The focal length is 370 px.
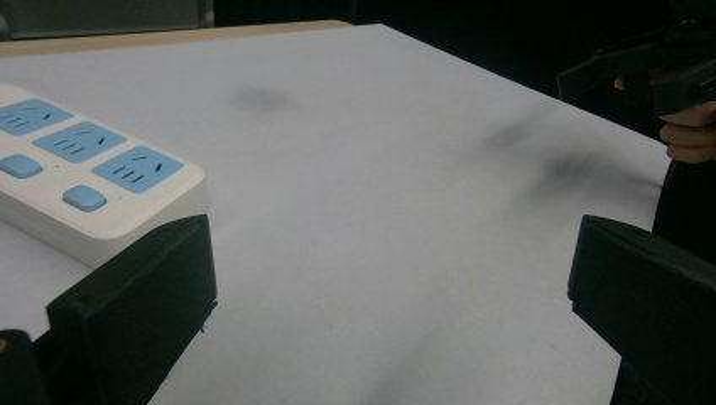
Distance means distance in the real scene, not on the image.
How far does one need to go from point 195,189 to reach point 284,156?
0.320ft

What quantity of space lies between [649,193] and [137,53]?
0.546 meters

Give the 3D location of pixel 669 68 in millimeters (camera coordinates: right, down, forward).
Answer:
(257, -111, 300)

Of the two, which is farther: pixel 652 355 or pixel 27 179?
pixel 27 179

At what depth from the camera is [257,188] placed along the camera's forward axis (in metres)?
0.256

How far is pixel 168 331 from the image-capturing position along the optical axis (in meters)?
0.069

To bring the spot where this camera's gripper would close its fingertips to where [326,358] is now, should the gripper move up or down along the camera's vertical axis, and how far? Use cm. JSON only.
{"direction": "down", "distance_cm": 6.7}

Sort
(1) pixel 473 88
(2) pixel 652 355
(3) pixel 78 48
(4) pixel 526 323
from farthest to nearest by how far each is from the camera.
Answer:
(1) pixel 473 88 → (3) pixel 78 48 → (4) pixel 526 323 → (2) pixel 652 355

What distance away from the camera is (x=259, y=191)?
0.831ft

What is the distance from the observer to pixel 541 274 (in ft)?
0.817

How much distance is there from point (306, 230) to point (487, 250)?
0.126 m

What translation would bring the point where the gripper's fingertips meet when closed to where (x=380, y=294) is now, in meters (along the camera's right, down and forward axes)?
(0.003, 0.045, 0.095)

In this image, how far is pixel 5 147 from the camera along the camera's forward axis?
19.4 cm

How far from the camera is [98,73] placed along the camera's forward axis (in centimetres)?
32.9

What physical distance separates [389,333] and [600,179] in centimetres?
30.9

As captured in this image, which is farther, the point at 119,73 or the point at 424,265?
the point at 119,73

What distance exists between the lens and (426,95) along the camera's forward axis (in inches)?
17.59

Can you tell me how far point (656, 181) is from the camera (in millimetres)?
396

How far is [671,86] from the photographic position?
0.761ft

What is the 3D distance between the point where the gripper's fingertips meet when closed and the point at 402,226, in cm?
14.5

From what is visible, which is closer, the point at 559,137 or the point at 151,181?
the point at 151,181

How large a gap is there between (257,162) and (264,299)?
12.2 centimetres

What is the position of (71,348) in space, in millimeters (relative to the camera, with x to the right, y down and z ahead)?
(-42, 21, 53)

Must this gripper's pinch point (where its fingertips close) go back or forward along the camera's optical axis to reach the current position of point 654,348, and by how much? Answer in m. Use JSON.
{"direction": "back", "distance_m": 0.053}

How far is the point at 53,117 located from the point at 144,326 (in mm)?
229

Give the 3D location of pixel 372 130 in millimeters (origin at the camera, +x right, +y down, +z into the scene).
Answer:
(14, -69, 353)

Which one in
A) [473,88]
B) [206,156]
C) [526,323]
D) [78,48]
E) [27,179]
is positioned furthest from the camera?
[473,88]
